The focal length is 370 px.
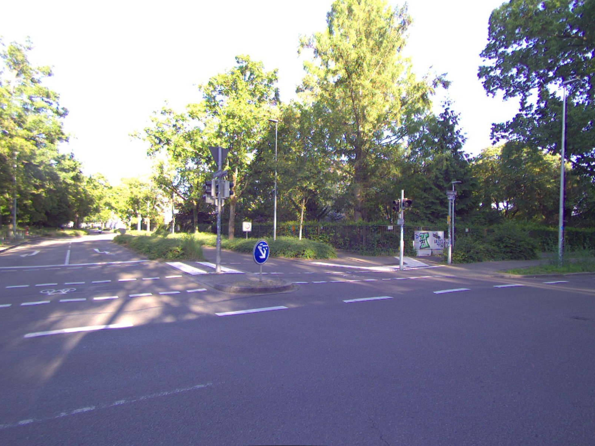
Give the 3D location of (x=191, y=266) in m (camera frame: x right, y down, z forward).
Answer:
(-3.83, 1.51, 13.07)

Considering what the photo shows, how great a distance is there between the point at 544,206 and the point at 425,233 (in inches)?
1365

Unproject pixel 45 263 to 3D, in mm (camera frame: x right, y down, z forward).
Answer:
(-9914, 1534, 14135)

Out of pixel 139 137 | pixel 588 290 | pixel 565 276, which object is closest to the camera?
pixel 588 290

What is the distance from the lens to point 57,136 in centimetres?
4210

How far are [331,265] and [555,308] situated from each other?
933 cm

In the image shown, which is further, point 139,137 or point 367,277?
point 139,137

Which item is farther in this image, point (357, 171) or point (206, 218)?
point (206, 218)

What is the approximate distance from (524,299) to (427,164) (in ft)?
56.4

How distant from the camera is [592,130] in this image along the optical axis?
2157 centimetres

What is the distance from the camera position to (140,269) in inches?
503

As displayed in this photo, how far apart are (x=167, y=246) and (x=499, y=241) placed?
17.7 meters

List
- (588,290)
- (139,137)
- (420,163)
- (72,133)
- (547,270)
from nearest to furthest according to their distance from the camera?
(588,290)
(547,270)
(420,163)
(139,137)
(72,133)

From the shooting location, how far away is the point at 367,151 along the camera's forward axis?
25.2m

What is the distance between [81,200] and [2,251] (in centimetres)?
5400

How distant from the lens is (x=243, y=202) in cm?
5040

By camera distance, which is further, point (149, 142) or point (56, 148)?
point (56, 148)

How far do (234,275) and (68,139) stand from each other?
47.8 m

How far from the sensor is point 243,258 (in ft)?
59.1

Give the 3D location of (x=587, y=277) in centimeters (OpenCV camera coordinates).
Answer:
(1080, 194, 1397)

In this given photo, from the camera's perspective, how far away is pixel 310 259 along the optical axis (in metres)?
18.8

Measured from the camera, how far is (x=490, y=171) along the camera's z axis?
4915cm

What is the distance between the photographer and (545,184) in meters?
44.4
